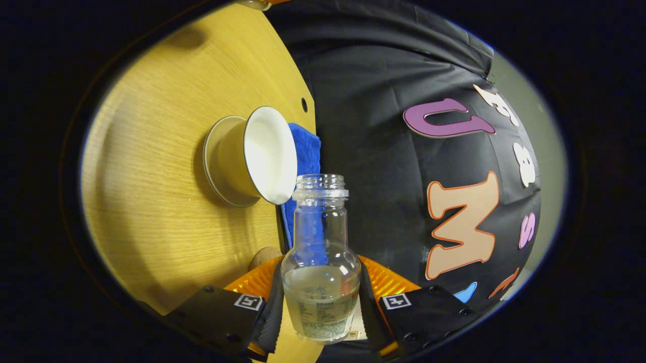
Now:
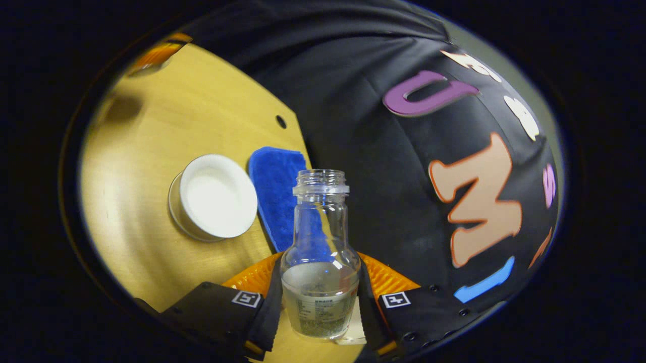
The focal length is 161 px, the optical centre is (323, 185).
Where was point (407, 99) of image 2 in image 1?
[425, 119]
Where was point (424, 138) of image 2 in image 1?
[430, 159]
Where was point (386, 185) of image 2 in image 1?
[385, 192]
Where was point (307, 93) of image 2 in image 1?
[335, 86]
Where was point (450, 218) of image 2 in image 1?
[433, 234]
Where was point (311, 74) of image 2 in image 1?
[346, 70]
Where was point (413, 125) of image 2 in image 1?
[424, 144]
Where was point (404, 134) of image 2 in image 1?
[413, 150]
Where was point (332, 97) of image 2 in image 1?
[359, 97]
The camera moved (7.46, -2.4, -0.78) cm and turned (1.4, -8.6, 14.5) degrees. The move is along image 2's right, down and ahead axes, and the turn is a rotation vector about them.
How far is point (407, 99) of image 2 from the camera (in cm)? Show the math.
Same point in image 1: (425, 119)
Lens distortion: too large to triangulate
Depth ≈ 39.0 cm
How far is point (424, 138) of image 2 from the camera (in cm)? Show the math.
Same point in image 1: (430, 159)
Lens distortion: too large to triangulate
Depth ≈ 39.2 cm
